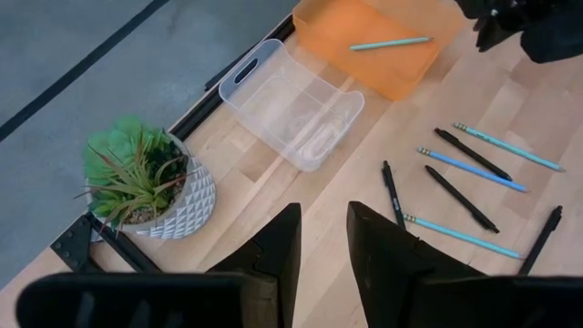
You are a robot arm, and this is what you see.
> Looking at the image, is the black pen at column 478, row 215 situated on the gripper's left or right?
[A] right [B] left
A
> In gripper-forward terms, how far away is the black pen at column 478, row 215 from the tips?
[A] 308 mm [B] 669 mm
A
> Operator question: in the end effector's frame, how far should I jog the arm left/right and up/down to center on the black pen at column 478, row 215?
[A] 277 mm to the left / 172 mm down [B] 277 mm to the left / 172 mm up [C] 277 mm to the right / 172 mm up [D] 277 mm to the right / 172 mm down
D
